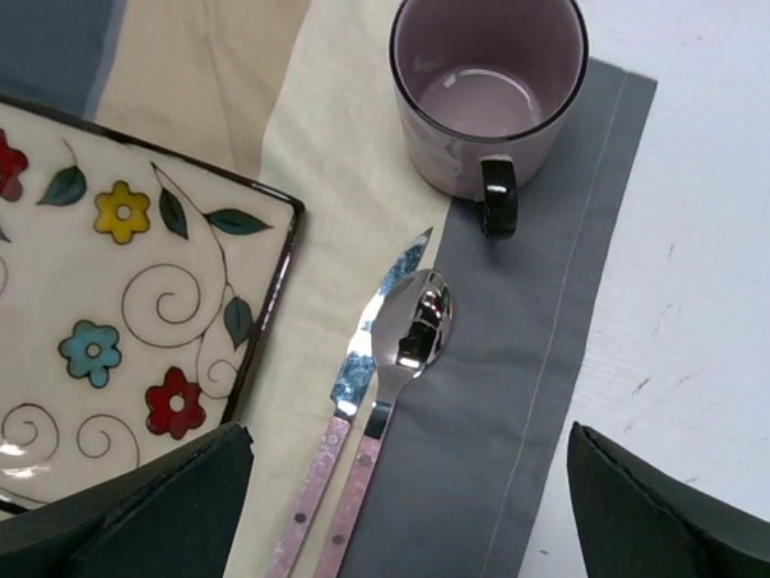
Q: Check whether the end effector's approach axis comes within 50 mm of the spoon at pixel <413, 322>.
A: No.
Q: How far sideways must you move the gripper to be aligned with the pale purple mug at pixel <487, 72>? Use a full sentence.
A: Relative to the jaws, the side-to-side position of the pale purple mug at pixel <487, 72> is 36 mm right.
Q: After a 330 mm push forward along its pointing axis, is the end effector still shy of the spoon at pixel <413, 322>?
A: No.
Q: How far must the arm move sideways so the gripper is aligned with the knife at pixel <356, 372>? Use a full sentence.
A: The left/right gap between the gripper fingers and the knife at pixel <356, 372> measures 37 mm left.
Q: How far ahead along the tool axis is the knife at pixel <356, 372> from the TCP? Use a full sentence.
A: The remaining forward travel before the fingers are even with the knife at pixel <356, 372> is 129 mm.
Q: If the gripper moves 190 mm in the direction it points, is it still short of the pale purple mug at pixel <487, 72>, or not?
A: Yes.
